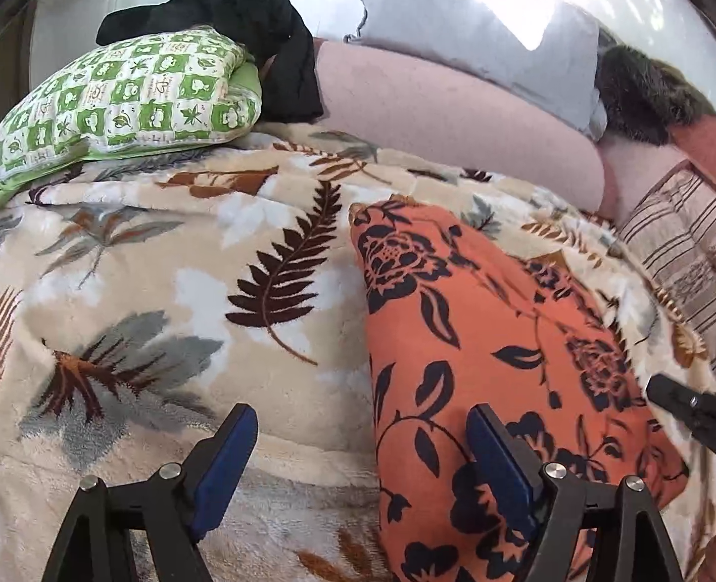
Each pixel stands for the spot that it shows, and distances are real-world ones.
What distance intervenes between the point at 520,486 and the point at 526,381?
0.082 meters

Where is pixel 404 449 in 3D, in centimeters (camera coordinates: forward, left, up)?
(10.8, -1.8, -6.1)

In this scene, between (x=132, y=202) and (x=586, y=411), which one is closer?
(x=586, y=411)

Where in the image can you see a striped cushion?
[694,260]

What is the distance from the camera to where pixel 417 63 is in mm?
447

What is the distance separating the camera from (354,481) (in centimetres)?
13.4

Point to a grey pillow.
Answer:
(477, 28)

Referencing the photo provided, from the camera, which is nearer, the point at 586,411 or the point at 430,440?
the point at 430,440

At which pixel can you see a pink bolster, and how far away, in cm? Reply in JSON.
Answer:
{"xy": [441, 124], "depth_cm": 45.0}

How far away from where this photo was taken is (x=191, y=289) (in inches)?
8.23

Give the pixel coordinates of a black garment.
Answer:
(270, 43)

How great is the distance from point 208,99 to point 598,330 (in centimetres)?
46.0

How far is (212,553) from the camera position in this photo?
9.2 centimetres

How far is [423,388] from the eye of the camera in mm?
123

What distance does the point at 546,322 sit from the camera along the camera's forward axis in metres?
0.177

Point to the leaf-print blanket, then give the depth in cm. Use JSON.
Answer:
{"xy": [158, 291], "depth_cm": 20.0}

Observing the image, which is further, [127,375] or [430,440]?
[127,375]

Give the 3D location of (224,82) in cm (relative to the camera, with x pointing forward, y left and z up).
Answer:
(29.3, 16.2, 26.2)

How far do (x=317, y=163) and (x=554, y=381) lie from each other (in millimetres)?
367

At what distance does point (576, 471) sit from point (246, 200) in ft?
1.084

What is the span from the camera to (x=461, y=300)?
16.0 centimetres

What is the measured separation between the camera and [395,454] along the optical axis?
109mm

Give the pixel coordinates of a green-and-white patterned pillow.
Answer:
(118, 114)
